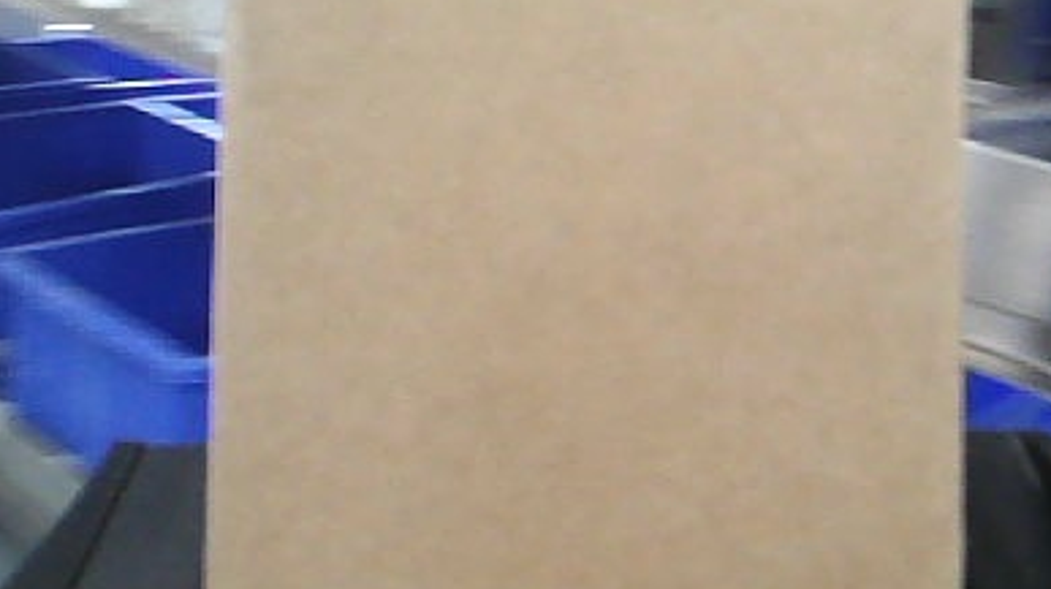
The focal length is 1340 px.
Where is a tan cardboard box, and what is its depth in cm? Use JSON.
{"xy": [590, 207], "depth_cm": 8.3}
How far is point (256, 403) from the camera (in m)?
0.083
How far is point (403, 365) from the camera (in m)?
0.083
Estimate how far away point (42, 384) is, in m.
1.275
